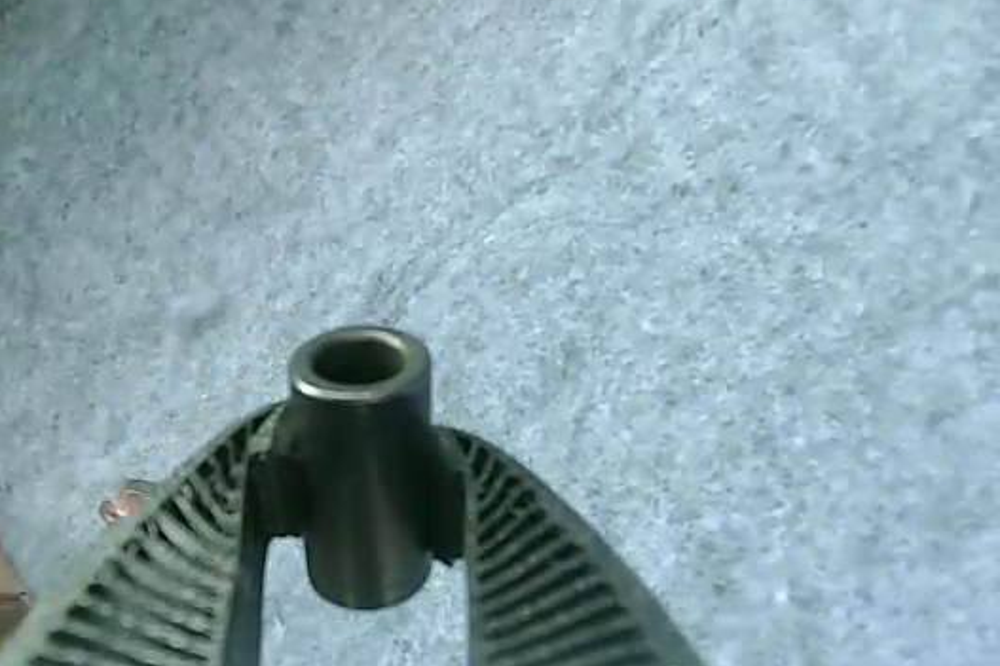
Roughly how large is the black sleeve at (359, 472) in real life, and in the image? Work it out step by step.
Actual size: about 3.8 cm
Edges: (331, 330), (386, 606)
Size in the image = sqrt((386 - 331)^2 + (606 - 330)^2) = 281 px
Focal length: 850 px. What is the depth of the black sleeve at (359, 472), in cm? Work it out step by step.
Depth = focal length * actual size / size in the image = 850 * 3.8 / 281 = 11.5 cm
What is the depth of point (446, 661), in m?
0.182
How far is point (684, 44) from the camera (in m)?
0.210
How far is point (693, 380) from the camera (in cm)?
18.2
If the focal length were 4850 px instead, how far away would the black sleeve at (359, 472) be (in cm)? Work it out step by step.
Depth = focal length * actual size / size in the image = 4850 * 3.8 / 281 = 65.6 cm
